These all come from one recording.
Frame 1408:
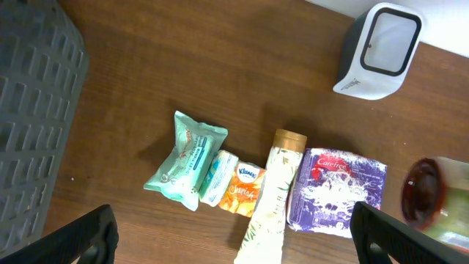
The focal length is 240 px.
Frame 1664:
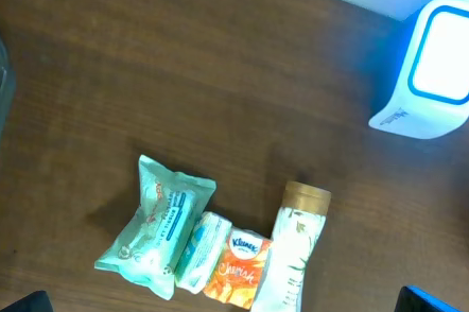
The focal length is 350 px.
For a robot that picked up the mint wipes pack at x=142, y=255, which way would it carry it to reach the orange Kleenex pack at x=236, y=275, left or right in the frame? right
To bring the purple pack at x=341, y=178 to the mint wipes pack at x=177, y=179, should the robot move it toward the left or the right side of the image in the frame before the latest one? left
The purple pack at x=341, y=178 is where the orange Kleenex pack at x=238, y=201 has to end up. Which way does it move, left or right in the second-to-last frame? right
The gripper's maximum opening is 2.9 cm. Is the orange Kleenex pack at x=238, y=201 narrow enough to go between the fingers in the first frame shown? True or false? false
